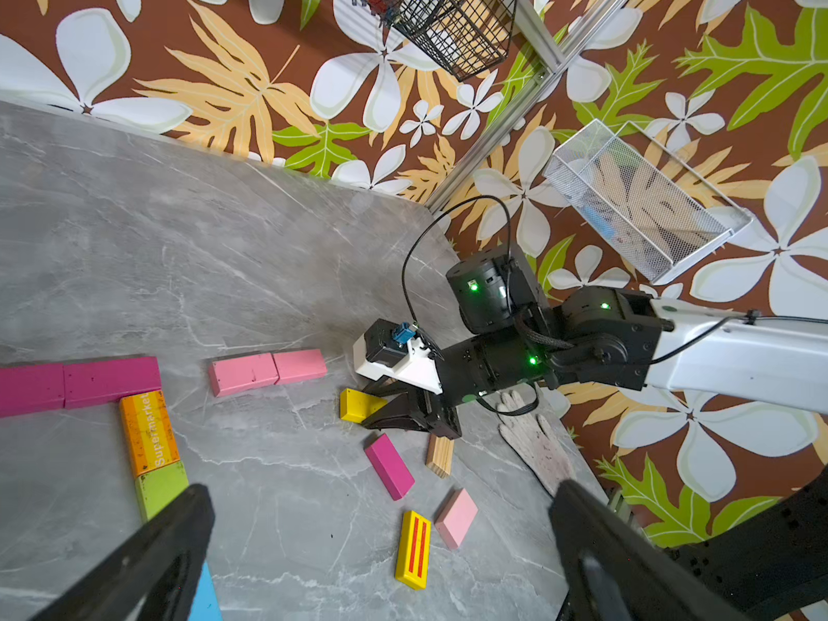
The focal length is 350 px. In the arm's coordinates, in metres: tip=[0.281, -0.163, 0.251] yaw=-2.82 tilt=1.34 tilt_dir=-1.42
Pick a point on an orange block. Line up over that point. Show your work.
Orange block: at (150, 432)
Spot straight below the gripper: (164, 616)
Gap right in the image ≈ -0.056 m
Gap up in the image ≈ 0.097 m
Image right, in the arm's axes = (cos(yaw), sin(yaw)) = (cos(-2.82), sin(-2.82)) = (-0.949, -0.316)
Image up, in the arm's axes = (-sin(yaw), cos(yaw)) = (0.316, -0.949)
Move = gap right × image right + gap up × image up = -0.056 × (-0.949, -0.316) + 0.097 × (0.316, -0.949) = (0.084, -0.074) m
Target = tip + move = (0.281, -0.163) + (0.084, -0.074) = (0.365, -0.237) m
Length of the move = √(0.084² + (-0.074)²) = 0.112 m
Lined up before moving (within 0.02 m)? 0.112 ≥ 0.02, so no
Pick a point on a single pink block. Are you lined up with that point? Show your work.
Single pink block: at (456, 518)
Spot straight below the gripper: (164, 616)
Gap right in the image ≈ 0.272 m
Gap up in the image ≈ 0.100 m
Image right, in the arm's axes = (cos(yaw), sin(yaw)) = (cos(-2.82), sin(-2.82)) = (-0.949, -0.316)
Image up, in the arm's axes = (-sin(yaw), cos(yaw)) = (0.316, -0.949)
Move = gap right × image right + gap up × image up = 0.272 × (-0.949, -0.316) + 0.100 × (0.316, -0.949) = (-0.227, -0.181) m
Target = tip + move = (0.281, -0.163) + (-0.227, -0.181) = (0.054, -0.344) m
Length of the move = √((-0.227)² + (-0.181)²) = 0.290 m
Lined up (within 0.02 m)? 0.290 ≥ 0.02, so no
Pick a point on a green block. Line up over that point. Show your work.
Green block: at (160, 489)
Spot straight below the gripper: (164, 616)
Gap right in the image ≈ -0.034 m
Gap up in the image ≈ 0.063 m
Image right, in the arm's axes = (cos(yaw), sin(yaw)) = (cos(-2.82), sin(-2.82)) = (-0.949, -0.316)
Image up, in the arm's axes = (-sin(yaw), cos(yaw)) = (0.316, -0.949)
Move = gap right × image right + gap up × image up = -0.034 × (-0.949, -0.316) + 0.063 × (0.316, -0.949) = (0.052, -0.049) m
Target = tip + move = (0.281, -0.163) + (0.052, -0.049) = (0.333, -0.212) m
Length of the move = √(0.052² + (-0.049)²) = 0.071 m
Lined up before moving (within 0.02 m)? 0.071 ≥ 0.02, so no
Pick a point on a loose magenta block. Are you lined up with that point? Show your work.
Loose magenta block: at (389, 464)
Spot straight below the gripper: (164, 616)
Gap right in the image ≈ 0.173 m
Gap up in the image ≈ 0.132 m
Image right, in the arm's axes = (cos(yaw), sin(yaw)) = (cos(-2.82), sin(-2.82)) = (-0.949, -0.316)
Image up, in the arm's axes = (-sin(yaw), cos(yaw)) = (0.316, -0.949)
Move = gap right × image right + gap up × image up = 0.173 × (-0.949, -0.316) + 0.132 × (0.316, -0.949) = (-0.122, -0.180) m
Target = tip + move = (0.281, -0.163) + (-0.122, -0.180) = (0.159, -0.343) m
Length of the move = √((-0.122)² + (-0.180)²) = 0.217 m
Lined up (within 0.02 m)? 0.217 ≥ 0.02, so no
